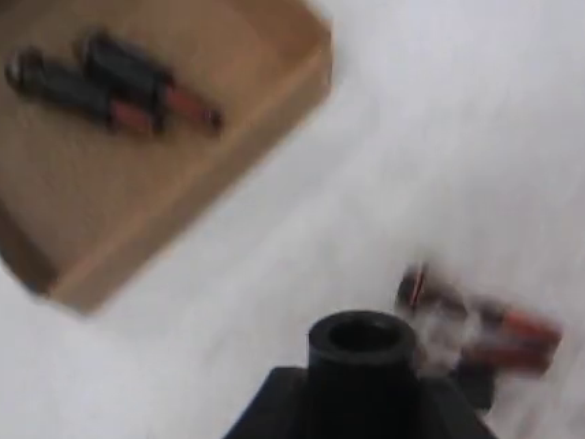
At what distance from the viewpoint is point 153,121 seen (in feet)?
1.110

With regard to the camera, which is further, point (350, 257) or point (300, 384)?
point (350, 257)

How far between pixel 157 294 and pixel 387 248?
11.3 cm

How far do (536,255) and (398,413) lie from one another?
0.788 feet

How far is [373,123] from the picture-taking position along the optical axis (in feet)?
1.135

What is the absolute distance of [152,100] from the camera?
34.1 centimetres

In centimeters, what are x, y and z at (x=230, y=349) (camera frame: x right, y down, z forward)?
(-2.9, 6.1, 31.8)

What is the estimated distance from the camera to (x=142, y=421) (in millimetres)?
311

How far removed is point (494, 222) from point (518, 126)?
0.053 meters

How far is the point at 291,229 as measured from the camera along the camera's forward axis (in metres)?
0.334

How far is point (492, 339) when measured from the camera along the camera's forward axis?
0.311 metres

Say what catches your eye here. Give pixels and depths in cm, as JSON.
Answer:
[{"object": "black sleeve", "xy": [360, 390], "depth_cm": 10.2}]

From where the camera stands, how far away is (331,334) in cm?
11.1

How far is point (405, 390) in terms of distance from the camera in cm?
10.5

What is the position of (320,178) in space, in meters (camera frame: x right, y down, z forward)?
(0.014, -0.021, 0.340)

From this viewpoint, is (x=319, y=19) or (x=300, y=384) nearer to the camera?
(x=300, y=384)

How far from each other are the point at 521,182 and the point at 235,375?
16.9 centimetres
